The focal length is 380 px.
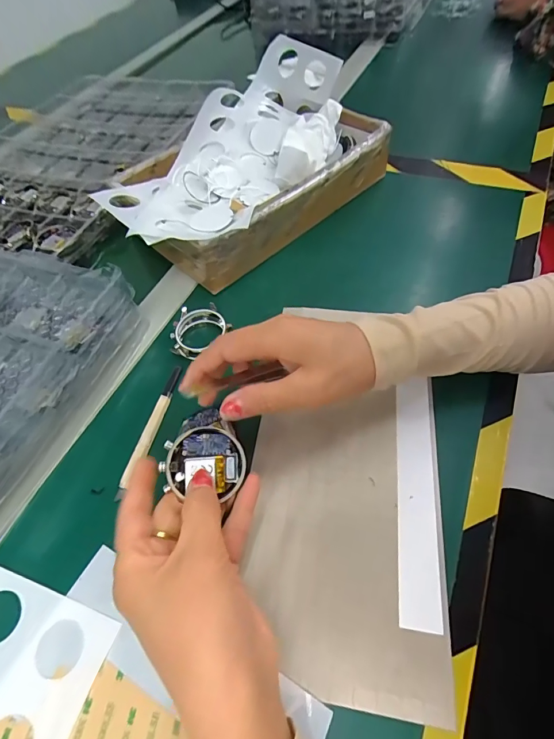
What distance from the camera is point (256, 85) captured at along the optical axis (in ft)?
1.591

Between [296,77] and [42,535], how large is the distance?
570 mm

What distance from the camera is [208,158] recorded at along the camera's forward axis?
40.7 cm

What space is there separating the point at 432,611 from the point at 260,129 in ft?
1.613

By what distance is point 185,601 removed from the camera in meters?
0.165

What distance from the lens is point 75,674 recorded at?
0.219 meters

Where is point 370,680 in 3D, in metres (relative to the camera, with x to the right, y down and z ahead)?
(0.051, 0.168, 0.207)

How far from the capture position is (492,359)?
26.3 cm

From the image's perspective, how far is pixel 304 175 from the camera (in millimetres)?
403

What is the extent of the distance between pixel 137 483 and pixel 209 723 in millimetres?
119

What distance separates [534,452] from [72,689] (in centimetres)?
118.0

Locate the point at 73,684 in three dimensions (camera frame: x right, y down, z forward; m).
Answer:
(-0.115, 0.178, 0.216)

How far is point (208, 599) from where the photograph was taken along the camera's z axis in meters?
0.166

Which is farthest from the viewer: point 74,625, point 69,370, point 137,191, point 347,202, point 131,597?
point 347,202

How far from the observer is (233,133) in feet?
1.438

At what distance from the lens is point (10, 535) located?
0.958 feet

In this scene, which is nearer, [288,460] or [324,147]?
[288,460]

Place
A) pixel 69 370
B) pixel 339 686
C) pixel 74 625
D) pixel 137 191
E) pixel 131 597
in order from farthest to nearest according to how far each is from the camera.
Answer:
pixel 137 191 → pixel 69 370 → pixel 74 625 → pixel 339 686 → pixel 131 597

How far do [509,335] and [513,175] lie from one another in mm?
301

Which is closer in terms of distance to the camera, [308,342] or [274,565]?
[308,342]

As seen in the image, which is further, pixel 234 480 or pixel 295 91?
pixel 295 91

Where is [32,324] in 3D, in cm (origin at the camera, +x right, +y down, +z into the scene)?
(-21.8, -4.0, 34.2)

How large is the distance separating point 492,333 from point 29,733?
35.5cm
